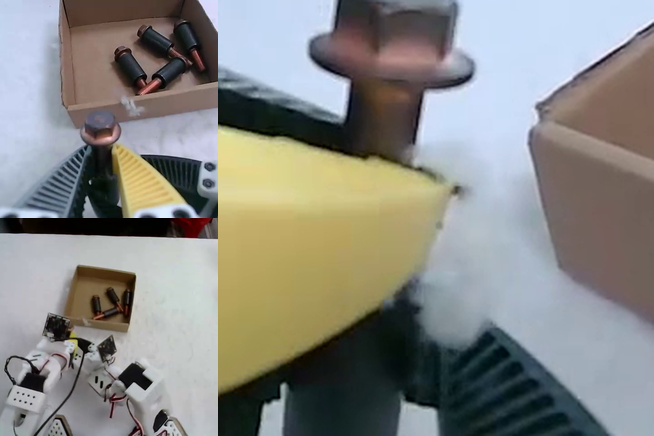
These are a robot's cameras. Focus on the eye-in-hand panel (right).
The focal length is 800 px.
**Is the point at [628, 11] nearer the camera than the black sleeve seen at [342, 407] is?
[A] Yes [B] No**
B

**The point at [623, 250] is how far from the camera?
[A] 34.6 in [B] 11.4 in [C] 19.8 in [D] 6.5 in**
D

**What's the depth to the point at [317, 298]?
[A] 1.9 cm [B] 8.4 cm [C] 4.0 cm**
B

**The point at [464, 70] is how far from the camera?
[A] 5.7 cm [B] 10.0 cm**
B

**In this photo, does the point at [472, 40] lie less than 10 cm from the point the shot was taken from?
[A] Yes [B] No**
B

